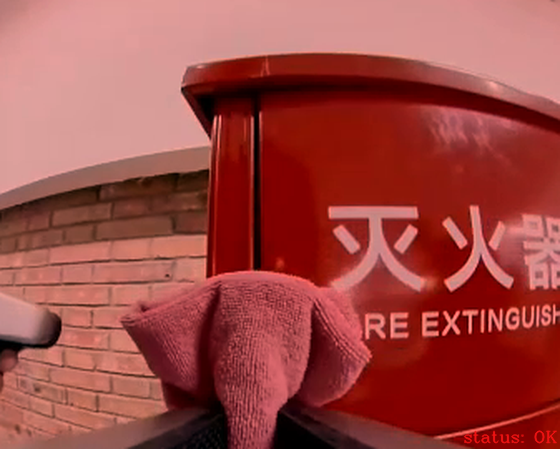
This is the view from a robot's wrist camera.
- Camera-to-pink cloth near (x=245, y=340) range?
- 8.9cm
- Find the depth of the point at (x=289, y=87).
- 14.5cm
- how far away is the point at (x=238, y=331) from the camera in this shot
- 9.0cm
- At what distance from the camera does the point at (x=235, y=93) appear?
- 14.7cm
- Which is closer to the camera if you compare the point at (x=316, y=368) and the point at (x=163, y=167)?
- The point at (x=316, y=368)
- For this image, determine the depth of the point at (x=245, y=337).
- 8.9cm
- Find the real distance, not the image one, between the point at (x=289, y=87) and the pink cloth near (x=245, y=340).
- 13.8cm
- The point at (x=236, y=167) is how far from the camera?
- 13.5cm
